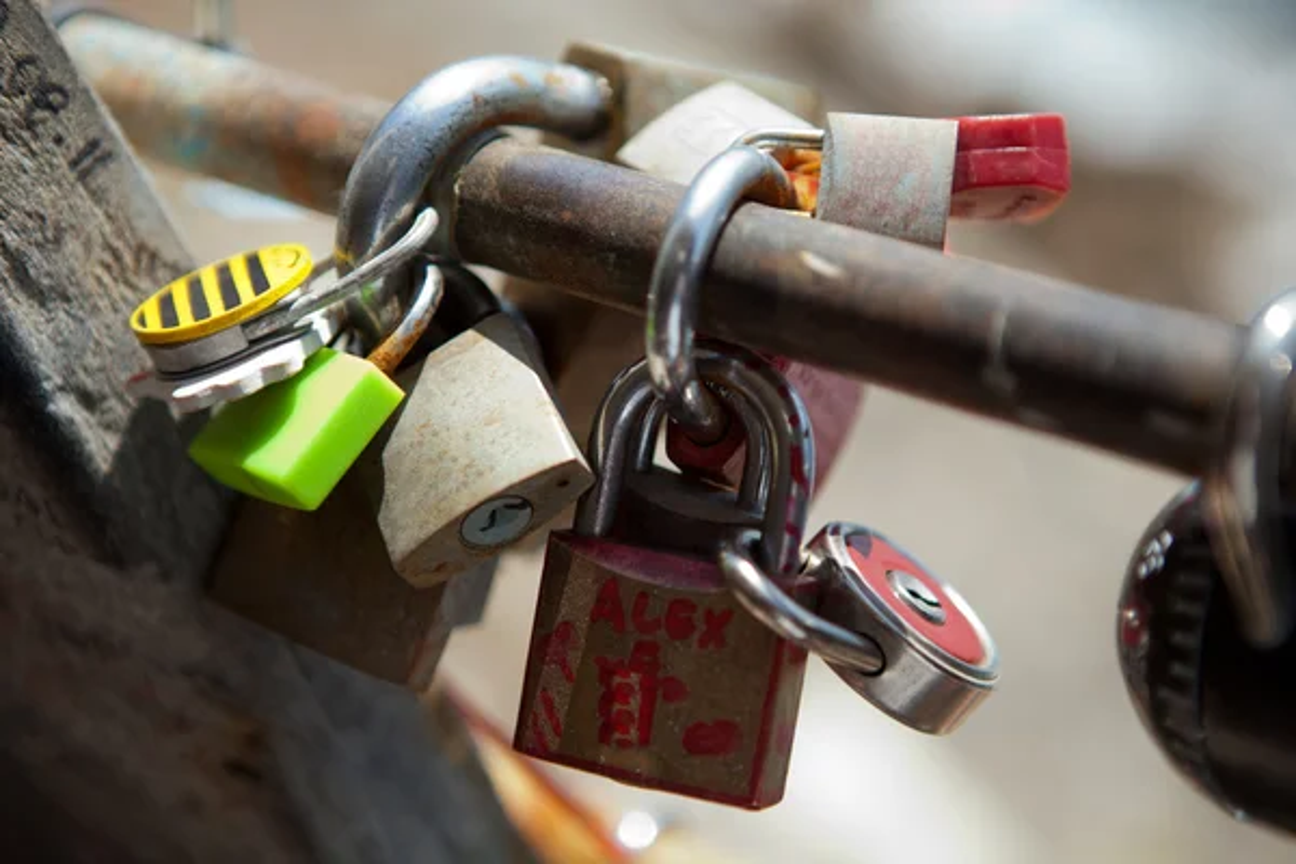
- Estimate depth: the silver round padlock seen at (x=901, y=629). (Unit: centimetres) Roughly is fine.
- Somewhere near 29 centimetres.
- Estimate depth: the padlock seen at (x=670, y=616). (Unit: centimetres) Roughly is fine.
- Somewhere near 29 centimetres.
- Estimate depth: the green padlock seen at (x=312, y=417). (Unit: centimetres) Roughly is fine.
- Somewhere near 30 centimetres.
